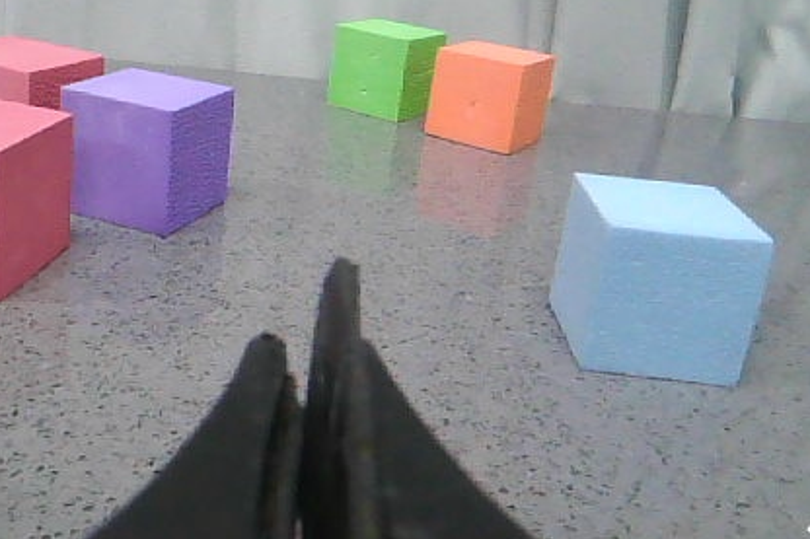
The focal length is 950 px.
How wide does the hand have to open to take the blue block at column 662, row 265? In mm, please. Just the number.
79
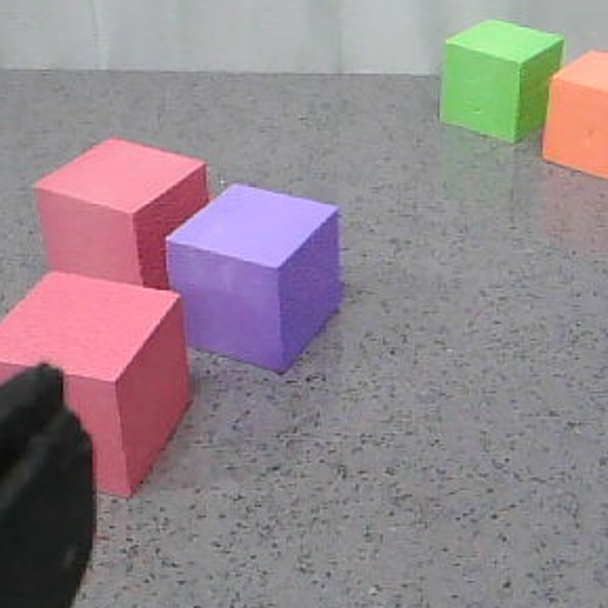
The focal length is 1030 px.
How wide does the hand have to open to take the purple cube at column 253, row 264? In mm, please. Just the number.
90
